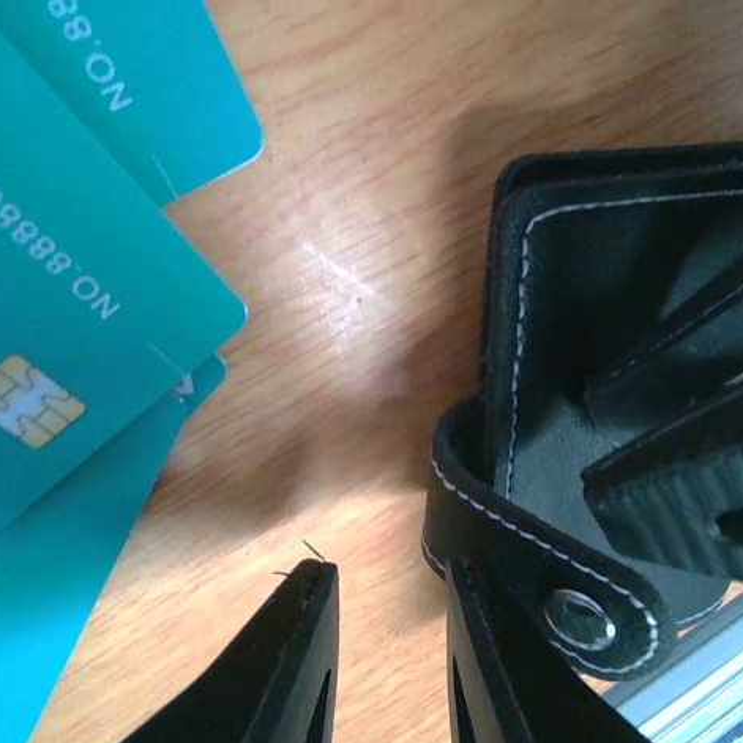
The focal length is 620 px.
Q1. how far should the hand go to the side and up or down to be in front of the teal card located at (144, 71)
Answer in centimetres. Reply in plain English.
A1. Needs 2.7 cm to the left and 7.3 cm up to point at the teal card located at (144, 71).

